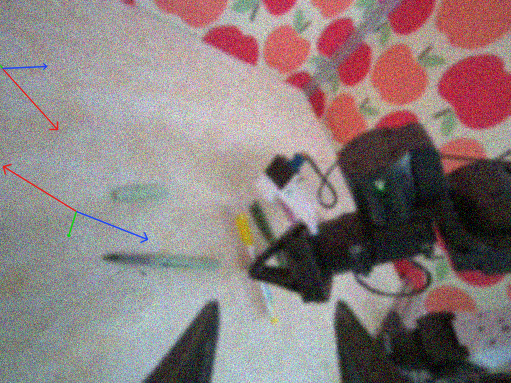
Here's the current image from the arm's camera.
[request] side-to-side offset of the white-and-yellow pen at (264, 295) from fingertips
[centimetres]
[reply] Maybe 1.4 cm left.
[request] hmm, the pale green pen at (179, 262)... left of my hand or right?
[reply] Pretty sure it's left.
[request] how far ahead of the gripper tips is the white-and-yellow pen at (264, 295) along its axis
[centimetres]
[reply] 13.9 cm.
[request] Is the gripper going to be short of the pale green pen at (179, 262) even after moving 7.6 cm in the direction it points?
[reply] yes
